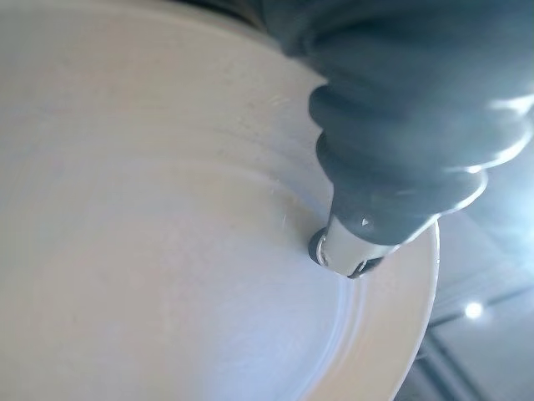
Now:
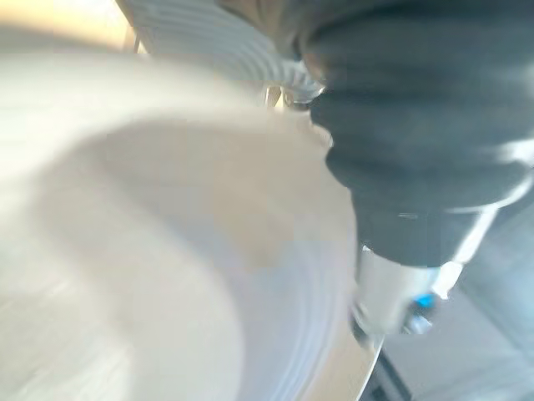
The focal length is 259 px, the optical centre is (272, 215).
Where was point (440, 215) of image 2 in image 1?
moved
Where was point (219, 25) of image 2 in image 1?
out of view
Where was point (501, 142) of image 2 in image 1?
moved
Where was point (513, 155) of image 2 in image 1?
moved
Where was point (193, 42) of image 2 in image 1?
out of view
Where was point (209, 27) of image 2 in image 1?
out of view
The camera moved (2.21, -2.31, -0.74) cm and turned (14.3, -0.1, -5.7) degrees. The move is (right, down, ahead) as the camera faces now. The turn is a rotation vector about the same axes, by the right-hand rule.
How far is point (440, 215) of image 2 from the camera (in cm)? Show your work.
In image 1: it moved, so can't triangulate
Depth: about 7.5 cm
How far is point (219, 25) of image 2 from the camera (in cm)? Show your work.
In image 1: out of view, so can't triangulate
Depth: about 10.4 cm
